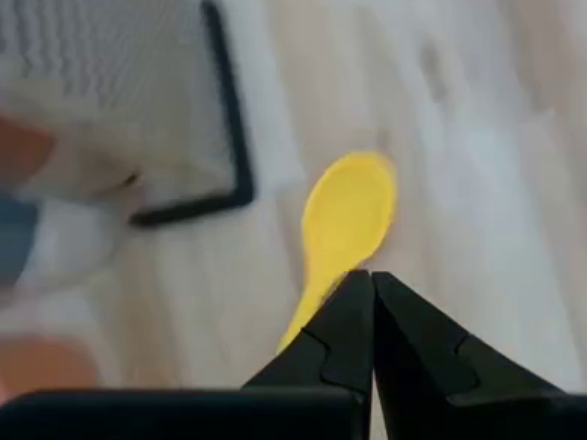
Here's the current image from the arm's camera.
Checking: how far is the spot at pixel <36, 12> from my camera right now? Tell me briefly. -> 5.4 inches, roughly.
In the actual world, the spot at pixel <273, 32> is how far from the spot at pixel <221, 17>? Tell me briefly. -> Straight line: 1.3 inches.
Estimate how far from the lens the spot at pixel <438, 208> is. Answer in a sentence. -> The camera is 10.0 inches from the spot at pixel <438, 208>.
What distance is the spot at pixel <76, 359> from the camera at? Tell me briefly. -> Depth: 11.1 inches.
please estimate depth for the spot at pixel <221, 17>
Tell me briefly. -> Around 11.3 inches.
